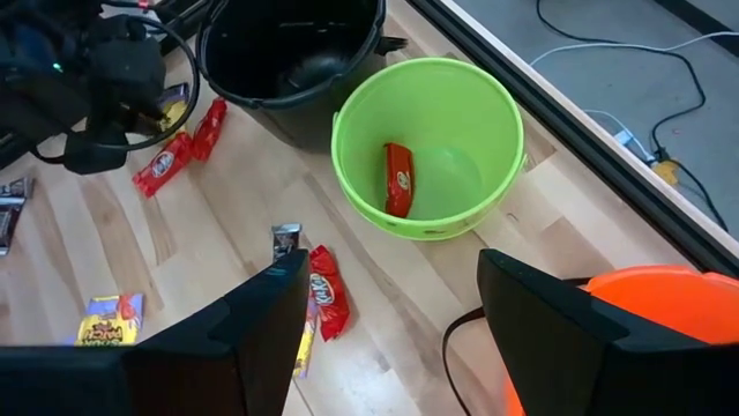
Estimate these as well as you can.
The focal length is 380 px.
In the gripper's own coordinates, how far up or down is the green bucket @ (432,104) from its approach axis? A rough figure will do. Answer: Up 21 mm
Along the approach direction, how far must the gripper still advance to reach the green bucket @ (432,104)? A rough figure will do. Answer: About 272 mm
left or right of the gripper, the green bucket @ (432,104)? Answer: Right
